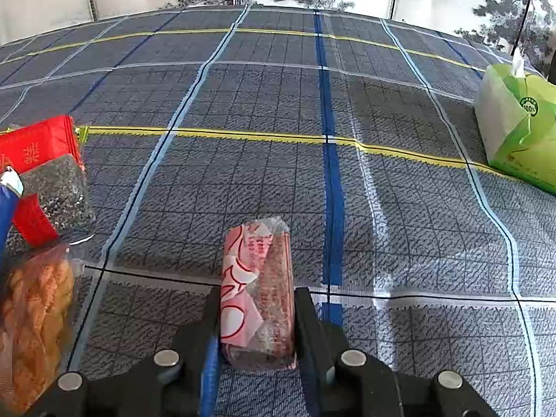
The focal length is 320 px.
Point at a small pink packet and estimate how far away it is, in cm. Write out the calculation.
Position in the image: (257, 274)
Opposite edges: (221, 295), (293, 294)
Size in the image = √((293 − 221)² + (295 − 294)²) = 72 px
Real size ≈ 2.3 cm
Depth = focal length × real size / size in the image = 320 × 2.3 / 72 = 10.2 cm
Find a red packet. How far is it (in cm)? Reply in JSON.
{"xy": [30, 146], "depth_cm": 16.7}
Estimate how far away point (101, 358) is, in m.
0.11
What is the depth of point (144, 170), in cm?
18.1
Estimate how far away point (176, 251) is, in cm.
14.5
